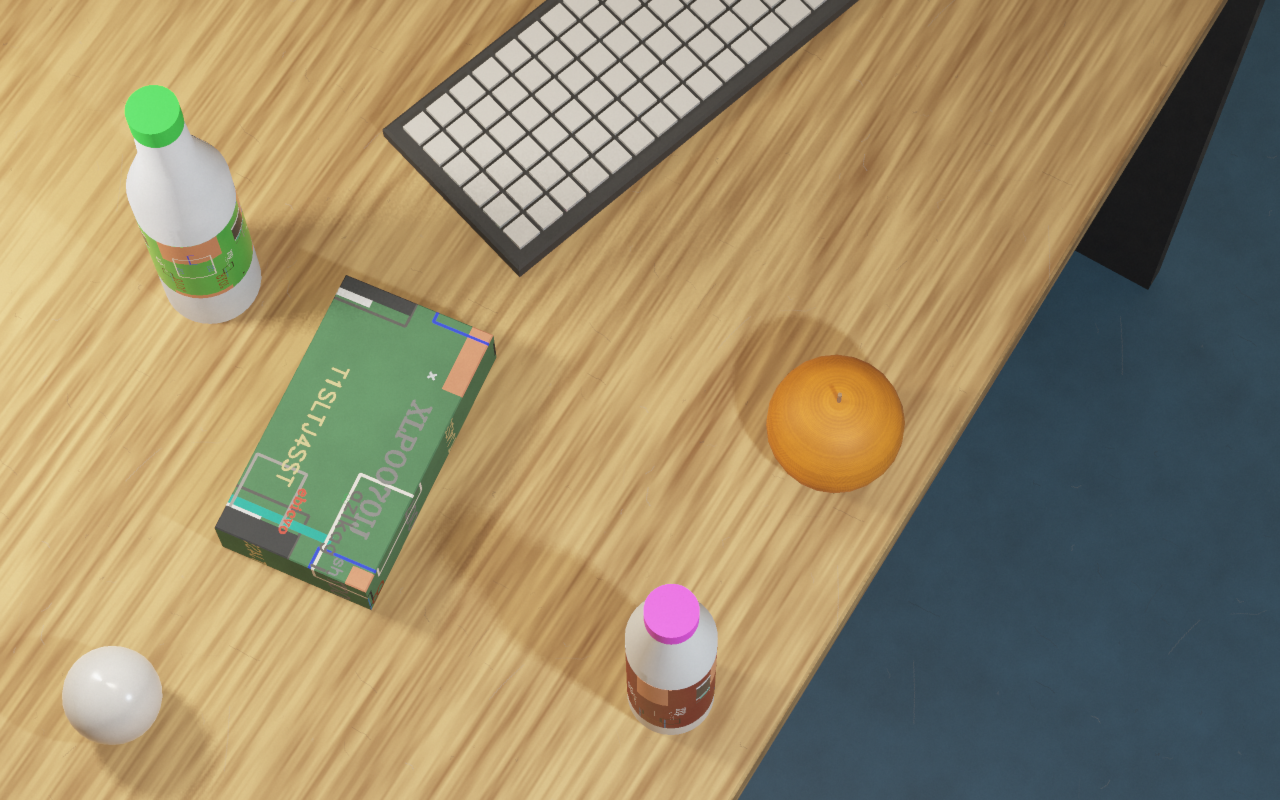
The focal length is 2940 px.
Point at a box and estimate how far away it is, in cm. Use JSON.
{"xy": [357, 442], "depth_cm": 173.8}
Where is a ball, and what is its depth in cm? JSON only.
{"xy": [112, 695], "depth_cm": 166.4}
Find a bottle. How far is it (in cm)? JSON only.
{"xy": [188, 212], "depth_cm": 166.8}
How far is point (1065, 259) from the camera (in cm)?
182.7
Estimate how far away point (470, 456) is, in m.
1.77
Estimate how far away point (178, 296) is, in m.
1.77
